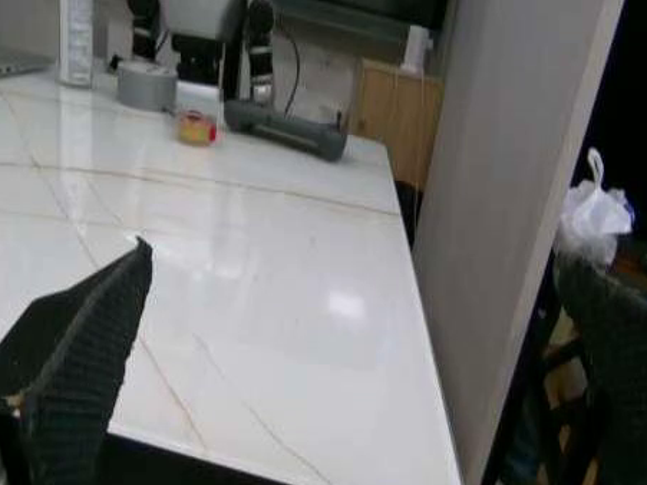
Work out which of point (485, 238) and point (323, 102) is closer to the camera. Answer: point (485, 238)
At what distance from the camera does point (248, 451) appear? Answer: 0.254 m
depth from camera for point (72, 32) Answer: 0.785 m
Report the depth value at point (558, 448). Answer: 0.823 m
